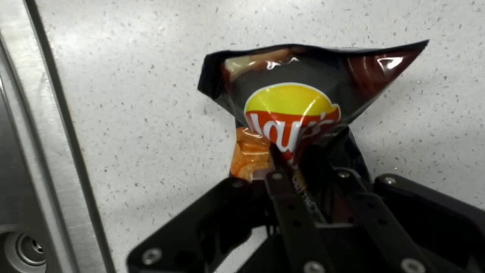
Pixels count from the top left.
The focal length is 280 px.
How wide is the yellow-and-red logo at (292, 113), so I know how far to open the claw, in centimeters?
3.8
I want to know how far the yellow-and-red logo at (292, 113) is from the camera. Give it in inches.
5.2
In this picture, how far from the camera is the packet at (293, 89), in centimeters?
13.4
